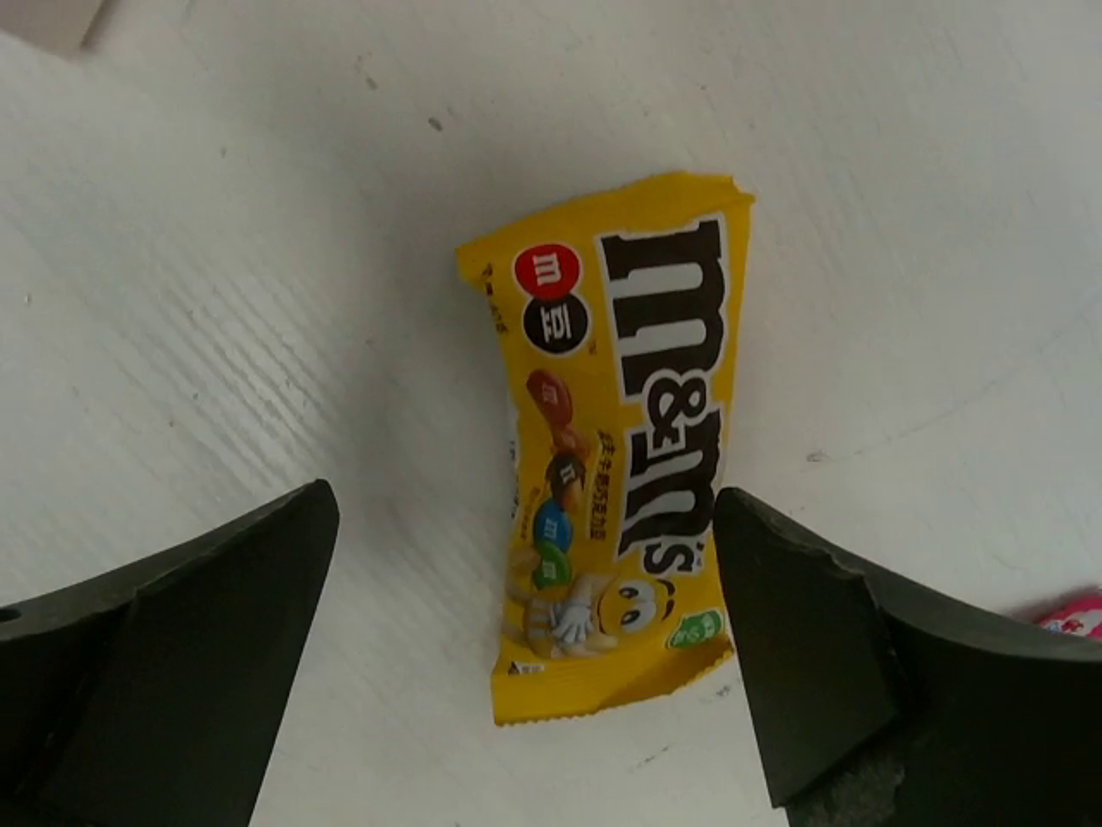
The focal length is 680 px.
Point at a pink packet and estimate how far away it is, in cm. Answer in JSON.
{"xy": [1068, 614], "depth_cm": 19.4}
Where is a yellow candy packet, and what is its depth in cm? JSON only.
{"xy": [612, 466], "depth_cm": 14.0}
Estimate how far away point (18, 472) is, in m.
0.157
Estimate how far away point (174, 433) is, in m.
0.158
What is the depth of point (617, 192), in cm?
14.3
